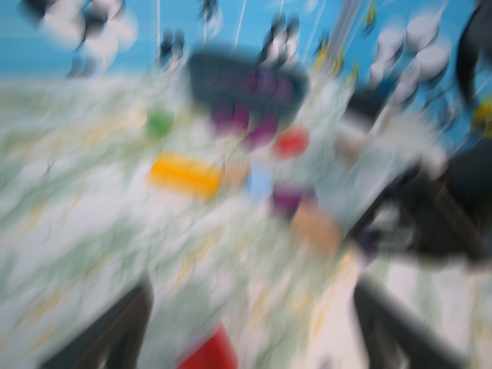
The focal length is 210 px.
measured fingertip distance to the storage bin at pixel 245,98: 35cm.
